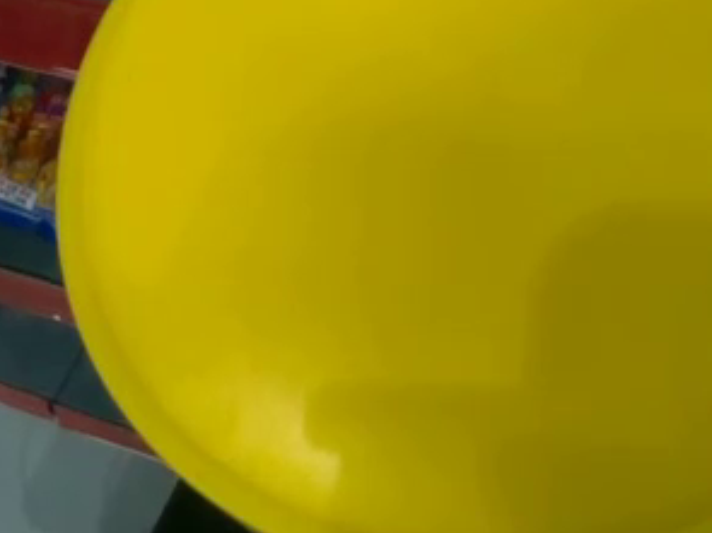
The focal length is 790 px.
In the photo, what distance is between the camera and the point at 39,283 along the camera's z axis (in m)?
0.80

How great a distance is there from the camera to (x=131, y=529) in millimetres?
1183

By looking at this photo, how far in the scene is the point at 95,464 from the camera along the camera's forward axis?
1.23 m

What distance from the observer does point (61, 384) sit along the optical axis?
1210 millimetres

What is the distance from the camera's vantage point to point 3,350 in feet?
4.10

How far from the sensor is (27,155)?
32.71 inches
